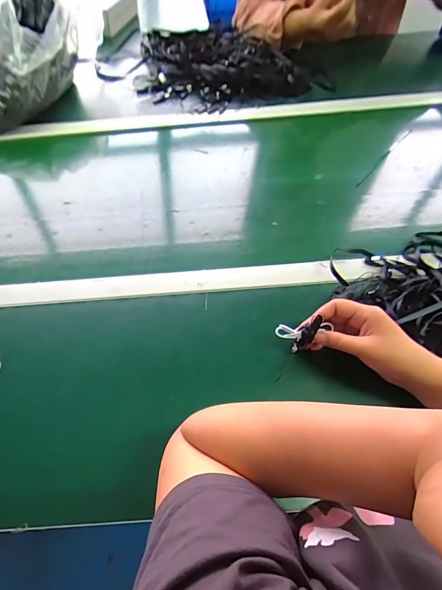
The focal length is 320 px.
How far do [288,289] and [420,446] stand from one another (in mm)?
360

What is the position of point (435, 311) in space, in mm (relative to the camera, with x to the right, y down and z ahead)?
(263, 33, 457)

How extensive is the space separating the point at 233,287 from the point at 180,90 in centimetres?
57.5

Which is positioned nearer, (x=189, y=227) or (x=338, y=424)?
(x=338, y=424)

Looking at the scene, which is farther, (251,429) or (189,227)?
(189,227)

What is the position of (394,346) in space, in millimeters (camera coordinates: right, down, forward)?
(184, 66, 381)

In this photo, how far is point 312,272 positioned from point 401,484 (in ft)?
1.265

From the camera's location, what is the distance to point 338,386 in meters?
0.415

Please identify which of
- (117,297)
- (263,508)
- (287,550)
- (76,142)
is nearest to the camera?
(287,550)

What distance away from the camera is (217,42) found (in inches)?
35.27

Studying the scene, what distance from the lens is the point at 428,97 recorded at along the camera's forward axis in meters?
0.861

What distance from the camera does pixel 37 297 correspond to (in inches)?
18.07

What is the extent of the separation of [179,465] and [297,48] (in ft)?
3.531

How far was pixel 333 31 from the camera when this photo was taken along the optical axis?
90.1 cm

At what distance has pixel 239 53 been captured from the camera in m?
0.843

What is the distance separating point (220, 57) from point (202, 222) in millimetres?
501

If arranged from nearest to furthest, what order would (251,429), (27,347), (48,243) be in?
1. (251,429)
2. (27,347)
3. (48,243)

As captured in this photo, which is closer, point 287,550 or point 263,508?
point 287,550

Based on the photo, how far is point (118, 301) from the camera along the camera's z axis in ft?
1.538

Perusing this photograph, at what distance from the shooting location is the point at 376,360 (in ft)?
1.245

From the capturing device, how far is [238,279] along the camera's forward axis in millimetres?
504

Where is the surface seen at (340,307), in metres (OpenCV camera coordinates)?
(0.134, 0.024, 0.411)

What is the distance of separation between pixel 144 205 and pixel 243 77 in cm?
42.7
